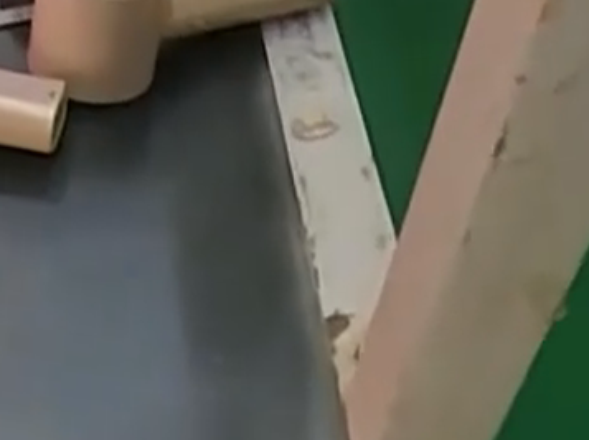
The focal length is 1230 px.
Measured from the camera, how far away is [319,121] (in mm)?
558

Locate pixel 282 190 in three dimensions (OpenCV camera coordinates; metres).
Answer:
(-0.005, -0.013, 0.523)

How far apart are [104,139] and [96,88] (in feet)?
0.09

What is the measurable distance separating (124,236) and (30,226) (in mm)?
39

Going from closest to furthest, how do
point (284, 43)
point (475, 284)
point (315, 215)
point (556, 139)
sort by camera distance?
1. point (556, 139)
2. point (475, 284)
3. point (315, 215)
4. point (284, 43)

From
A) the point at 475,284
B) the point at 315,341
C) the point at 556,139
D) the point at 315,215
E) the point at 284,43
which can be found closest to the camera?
the point at 556,139

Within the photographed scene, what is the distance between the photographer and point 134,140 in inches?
20.73

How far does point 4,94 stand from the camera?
50.5 centimetres

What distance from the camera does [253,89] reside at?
0.55m

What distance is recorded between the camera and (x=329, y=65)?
588 mm

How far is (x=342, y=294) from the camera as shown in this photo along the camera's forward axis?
49.2cm

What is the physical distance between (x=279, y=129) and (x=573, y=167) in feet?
0.82

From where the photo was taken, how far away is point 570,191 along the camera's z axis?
0.31m

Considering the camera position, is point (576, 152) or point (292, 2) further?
point (292, 2)

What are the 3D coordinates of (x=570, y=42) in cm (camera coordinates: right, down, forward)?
(6.2, -4.0, 28.0)

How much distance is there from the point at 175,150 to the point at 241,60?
6.5 cm

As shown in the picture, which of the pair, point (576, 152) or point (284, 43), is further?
point (284, 43)

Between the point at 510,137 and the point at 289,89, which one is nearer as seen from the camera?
the point at 510,137

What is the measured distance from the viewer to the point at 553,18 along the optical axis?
275 mm

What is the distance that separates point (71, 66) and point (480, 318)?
0.26m

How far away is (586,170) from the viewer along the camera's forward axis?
0.30 meters

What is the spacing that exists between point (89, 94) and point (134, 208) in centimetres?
7.1

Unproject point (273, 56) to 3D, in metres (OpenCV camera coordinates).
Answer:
(-0.010, -0.078, 0.582)
